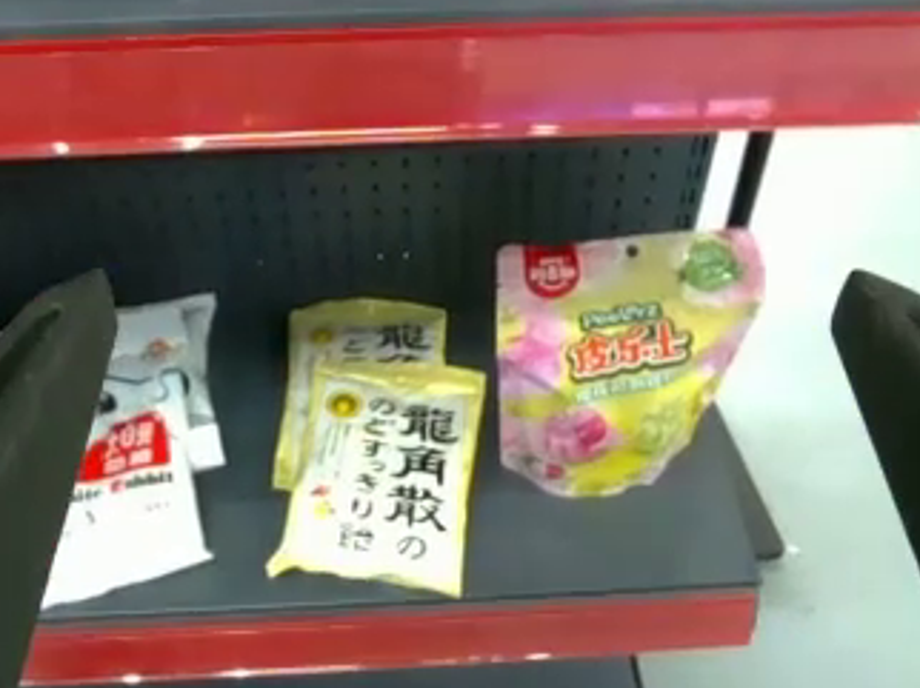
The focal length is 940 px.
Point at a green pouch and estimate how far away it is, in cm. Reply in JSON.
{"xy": [632, 366], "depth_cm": 62.3}
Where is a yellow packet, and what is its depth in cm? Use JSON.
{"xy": [401, 466], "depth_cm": 67.7}
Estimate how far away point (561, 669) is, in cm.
100.9
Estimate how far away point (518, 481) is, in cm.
71.3
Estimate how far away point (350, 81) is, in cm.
32.1
